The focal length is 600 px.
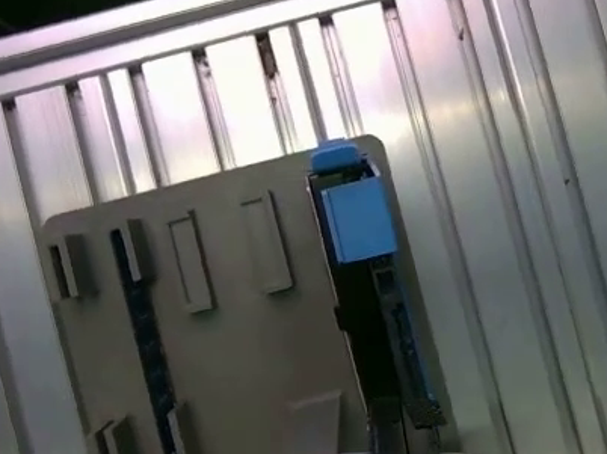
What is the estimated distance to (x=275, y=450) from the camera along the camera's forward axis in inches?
14.10

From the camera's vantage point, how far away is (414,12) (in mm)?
355

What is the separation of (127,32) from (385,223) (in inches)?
9.85

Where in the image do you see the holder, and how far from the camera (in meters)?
[233, 355], 0.358 meters

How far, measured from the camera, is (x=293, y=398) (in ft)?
1.171

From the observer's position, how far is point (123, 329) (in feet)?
1.195

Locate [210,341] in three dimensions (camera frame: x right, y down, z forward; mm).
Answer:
(-53, 66, 359)

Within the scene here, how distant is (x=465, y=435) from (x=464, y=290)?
3.38 inches

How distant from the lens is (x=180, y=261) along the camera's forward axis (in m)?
0.352

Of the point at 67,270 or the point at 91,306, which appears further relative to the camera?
the point at 91,306

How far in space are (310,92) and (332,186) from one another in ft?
0.569

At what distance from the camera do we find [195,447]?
1.171 feet

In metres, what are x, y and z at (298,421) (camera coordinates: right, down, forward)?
(-0.002, 0.110, 0.348)

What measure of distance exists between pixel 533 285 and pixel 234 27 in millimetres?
240

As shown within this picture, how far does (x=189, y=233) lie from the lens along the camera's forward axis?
1.154 ft

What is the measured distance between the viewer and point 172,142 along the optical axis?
0.370 m
